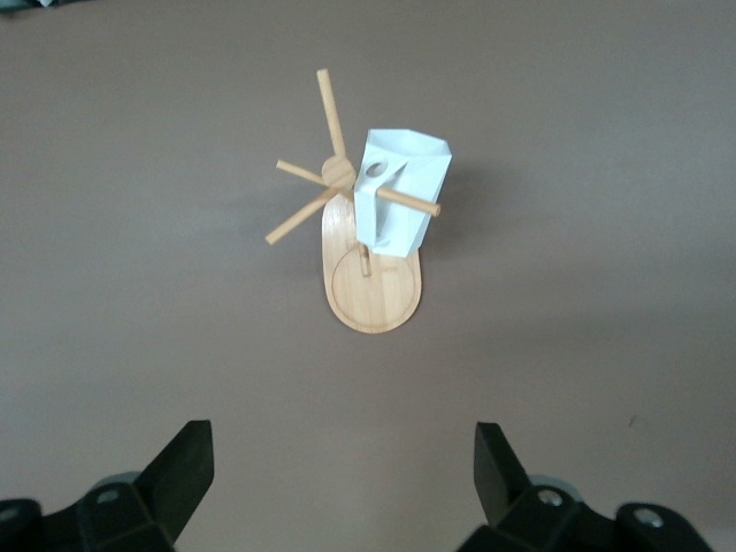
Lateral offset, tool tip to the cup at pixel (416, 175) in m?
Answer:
right 0.049
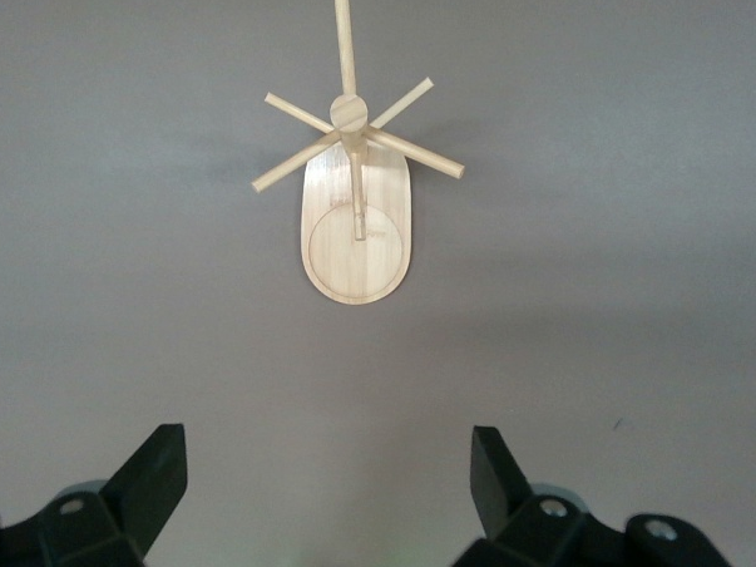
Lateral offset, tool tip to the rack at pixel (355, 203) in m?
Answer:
right 0.007
